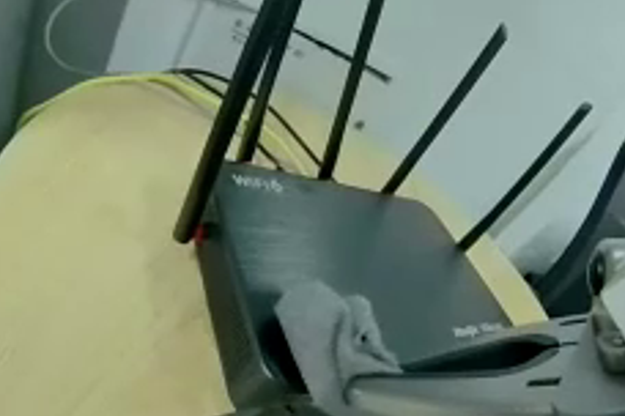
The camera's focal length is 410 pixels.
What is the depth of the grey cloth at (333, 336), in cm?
20.5
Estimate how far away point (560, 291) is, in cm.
79.6
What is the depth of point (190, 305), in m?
0.245
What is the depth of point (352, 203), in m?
0.343
